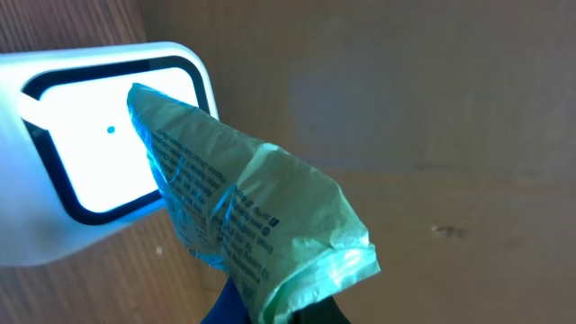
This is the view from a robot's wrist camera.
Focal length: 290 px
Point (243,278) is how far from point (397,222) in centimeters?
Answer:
17.1 cm
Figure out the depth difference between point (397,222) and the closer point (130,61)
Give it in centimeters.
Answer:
7.5 cm
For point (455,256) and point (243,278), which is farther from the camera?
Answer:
Point (455,256)
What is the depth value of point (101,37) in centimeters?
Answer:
20.8 cm
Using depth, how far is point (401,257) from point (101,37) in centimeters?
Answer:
27.5 cm
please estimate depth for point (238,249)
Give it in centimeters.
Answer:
7.6 cm
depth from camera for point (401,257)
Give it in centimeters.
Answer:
22.0 cm
